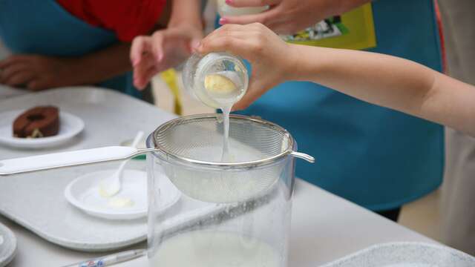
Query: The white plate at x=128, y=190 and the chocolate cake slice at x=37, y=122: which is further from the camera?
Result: That's the chocolate cake slice.
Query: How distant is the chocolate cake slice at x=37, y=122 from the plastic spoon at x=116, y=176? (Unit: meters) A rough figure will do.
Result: About 0.25 meters apart.
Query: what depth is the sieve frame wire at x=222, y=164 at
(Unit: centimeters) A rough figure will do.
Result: Around 105 centimeters.
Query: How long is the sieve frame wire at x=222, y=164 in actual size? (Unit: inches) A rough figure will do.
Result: Approximately 7 inches.
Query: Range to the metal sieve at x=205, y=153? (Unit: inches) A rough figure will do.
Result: Roughly 46 inches.
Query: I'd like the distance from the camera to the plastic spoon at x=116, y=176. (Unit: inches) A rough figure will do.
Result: Its depth is about 53 inches.
